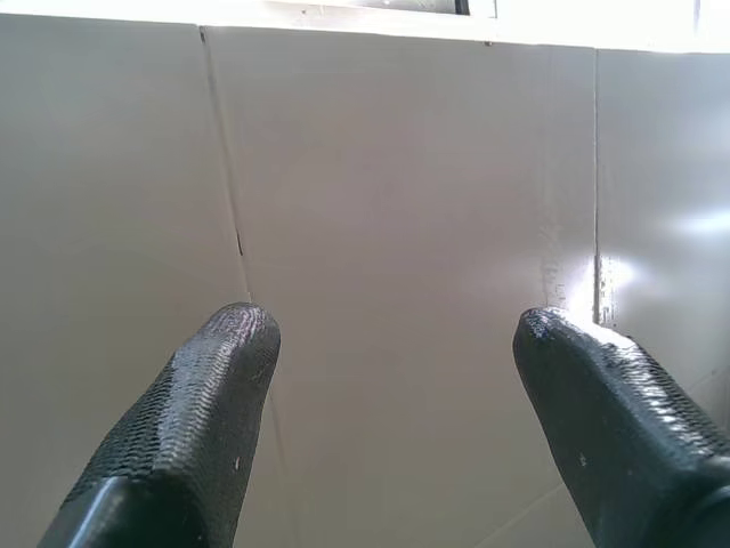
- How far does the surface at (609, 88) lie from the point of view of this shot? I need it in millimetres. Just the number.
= 256
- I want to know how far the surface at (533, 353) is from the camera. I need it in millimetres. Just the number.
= 91
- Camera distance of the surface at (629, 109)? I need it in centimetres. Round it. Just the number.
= 27
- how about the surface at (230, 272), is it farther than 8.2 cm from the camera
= Yes
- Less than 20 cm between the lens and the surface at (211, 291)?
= Yes
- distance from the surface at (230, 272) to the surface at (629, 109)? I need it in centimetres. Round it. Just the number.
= 25
